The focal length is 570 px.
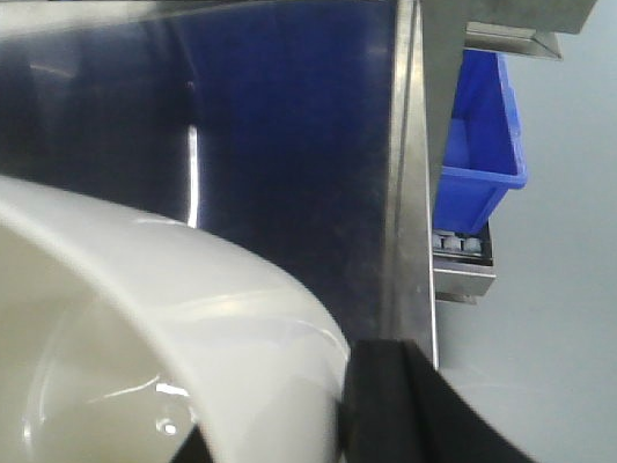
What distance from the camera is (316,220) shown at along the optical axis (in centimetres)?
35.8

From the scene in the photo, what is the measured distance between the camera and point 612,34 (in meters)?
1.403

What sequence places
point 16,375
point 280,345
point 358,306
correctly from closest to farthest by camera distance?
point 280,345
point 16,375
point 358,306

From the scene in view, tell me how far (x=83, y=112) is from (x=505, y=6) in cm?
38.5

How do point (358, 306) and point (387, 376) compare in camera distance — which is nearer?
point (387, 376)

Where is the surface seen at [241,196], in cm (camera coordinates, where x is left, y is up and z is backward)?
(4.3, 2.3, -37.0)

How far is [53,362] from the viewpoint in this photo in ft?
0.581

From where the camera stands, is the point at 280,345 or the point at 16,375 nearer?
the point at 280,345

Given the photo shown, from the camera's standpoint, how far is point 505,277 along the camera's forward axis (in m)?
1.085

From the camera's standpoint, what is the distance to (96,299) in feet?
0.566

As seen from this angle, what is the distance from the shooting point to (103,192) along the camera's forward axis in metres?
0.388

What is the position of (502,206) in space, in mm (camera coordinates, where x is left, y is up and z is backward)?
(-397, 51, -1165)

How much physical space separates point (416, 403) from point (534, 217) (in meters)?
1.136

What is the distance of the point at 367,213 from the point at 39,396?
0.753ft

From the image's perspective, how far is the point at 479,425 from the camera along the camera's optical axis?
0.278 ft

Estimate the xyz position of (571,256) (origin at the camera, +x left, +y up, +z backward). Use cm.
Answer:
(-50.1, -4.8, -108.9)

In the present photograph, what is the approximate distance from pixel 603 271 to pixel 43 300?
1.099 m

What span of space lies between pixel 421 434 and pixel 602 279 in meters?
1.113

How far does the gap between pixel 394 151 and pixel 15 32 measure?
32.8 cm

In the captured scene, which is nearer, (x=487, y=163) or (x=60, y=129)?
(x=60, y=129)

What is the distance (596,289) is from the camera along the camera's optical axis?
1.052 metres

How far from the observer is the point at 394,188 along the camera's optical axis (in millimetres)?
372

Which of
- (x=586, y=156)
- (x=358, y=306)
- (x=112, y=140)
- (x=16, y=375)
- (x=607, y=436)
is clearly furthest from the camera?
(x=586, y=156)
